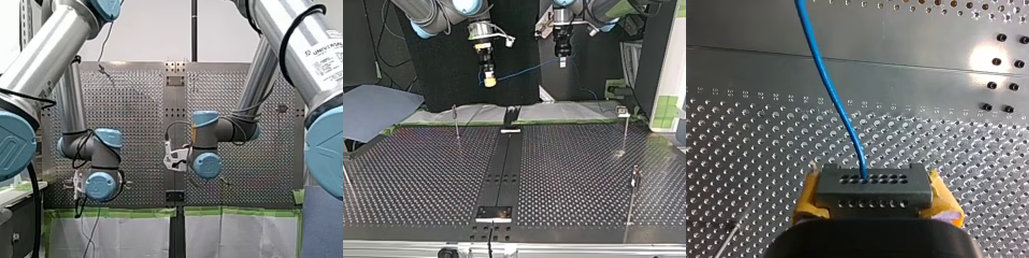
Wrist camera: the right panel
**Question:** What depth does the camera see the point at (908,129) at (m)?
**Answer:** 0.448 m

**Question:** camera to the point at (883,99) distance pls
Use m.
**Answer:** 0.437 m

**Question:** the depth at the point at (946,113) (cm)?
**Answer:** 44.1 cm

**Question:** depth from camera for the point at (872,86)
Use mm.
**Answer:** 433 mm

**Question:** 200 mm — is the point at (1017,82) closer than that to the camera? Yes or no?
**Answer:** no

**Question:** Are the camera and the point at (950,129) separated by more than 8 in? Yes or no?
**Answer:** yes

